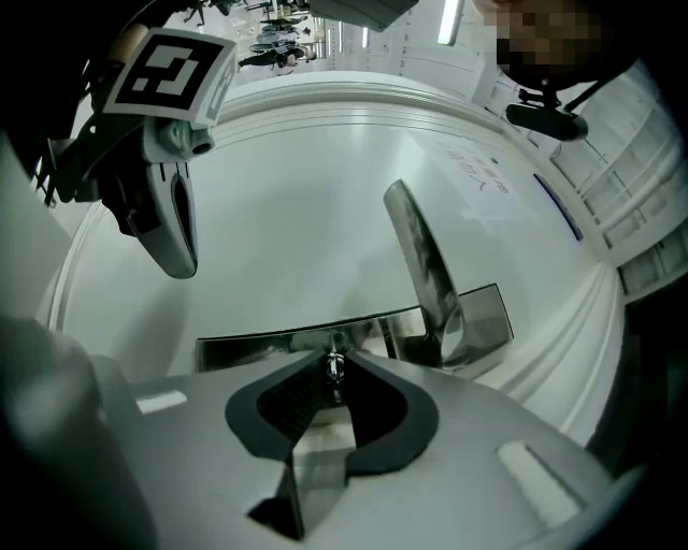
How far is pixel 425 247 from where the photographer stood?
94 mm

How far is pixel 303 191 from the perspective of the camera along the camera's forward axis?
208 mm

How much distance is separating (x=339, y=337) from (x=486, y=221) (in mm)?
274

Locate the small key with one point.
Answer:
(334, 367)

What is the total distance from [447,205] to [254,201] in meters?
0.28

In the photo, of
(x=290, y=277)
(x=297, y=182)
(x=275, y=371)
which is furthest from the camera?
(x=297, y=182)

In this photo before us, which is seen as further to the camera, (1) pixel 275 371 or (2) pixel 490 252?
(2) pixel 490 252

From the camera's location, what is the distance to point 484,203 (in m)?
0.22

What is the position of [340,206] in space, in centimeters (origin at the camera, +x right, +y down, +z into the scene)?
(-0.2, -8.2, 19.7)

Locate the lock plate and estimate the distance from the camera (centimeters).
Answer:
(311, 334), 13.6 centimeters

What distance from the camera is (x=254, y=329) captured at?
0.14 m

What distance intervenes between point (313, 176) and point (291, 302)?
18.6 centimetres

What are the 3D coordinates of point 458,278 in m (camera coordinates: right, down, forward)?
(0.133, 0.008, 0.162)

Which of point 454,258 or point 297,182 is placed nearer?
point 454,258

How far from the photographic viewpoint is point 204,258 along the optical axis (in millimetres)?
165

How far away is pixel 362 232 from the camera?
18.2 cm

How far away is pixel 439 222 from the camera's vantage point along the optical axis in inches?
7.61

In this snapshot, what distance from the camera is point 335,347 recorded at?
0.14m

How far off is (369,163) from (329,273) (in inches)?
8.09
